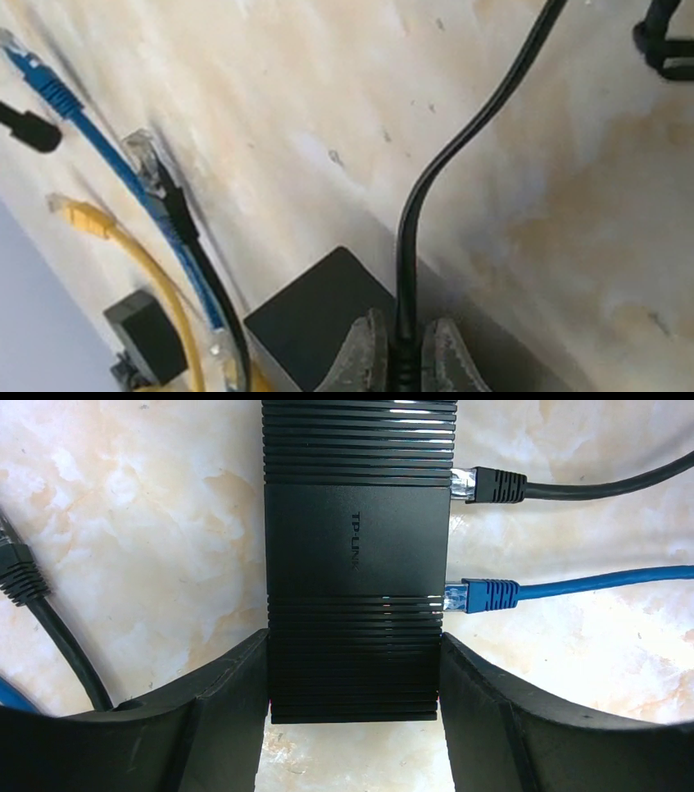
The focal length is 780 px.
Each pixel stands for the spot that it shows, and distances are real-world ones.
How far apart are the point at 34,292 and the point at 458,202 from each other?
848 mm

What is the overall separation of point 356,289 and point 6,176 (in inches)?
23.70

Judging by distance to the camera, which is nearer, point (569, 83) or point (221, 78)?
point (569, 83)

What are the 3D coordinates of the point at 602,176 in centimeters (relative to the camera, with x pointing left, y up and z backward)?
(-3.8, 0.3, -11.2)

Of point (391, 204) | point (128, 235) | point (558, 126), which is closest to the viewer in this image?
point (558, 126)

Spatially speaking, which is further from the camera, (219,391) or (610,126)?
(219,391)

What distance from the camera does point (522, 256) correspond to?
0.140m

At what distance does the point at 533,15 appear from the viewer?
10.7 cm

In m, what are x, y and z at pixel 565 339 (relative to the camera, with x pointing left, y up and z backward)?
(-0.042, -0.027, -0.142)

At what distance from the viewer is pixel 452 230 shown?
154 millimetres

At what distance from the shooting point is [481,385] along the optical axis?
105mm

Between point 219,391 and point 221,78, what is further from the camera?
point 219,391

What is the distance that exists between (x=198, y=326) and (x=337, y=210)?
23.2 centimetres

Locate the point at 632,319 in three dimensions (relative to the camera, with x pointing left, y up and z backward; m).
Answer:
(-0.047, -0.021, -0.124)

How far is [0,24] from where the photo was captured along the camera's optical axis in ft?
1.250

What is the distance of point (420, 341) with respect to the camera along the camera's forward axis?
4.99 inches

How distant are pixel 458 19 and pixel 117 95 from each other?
20.1 centimetres

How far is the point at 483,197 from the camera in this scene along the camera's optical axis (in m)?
0.140

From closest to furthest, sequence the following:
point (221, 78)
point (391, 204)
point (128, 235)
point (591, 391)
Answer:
point (591, 391)
point (391, 204)
point (221, 78)
point (128, 235)

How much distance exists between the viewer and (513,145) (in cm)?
12.5

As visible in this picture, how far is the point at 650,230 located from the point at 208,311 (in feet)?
0.837

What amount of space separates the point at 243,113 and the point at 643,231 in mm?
124

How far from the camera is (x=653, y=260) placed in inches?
4.41
